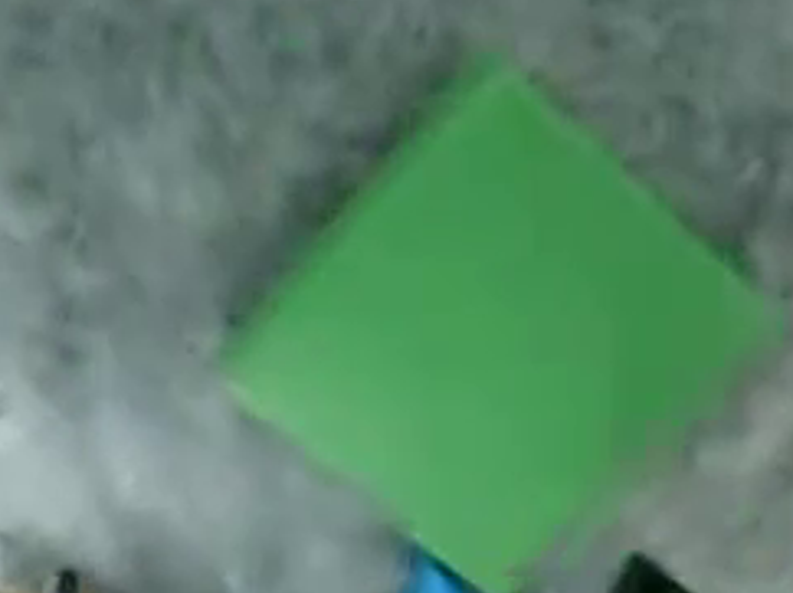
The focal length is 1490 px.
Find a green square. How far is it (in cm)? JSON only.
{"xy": [502, 329], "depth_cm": 13.7}
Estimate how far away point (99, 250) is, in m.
0.14
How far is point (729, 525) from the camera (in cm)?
14.8
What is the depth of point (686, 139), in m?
0.13
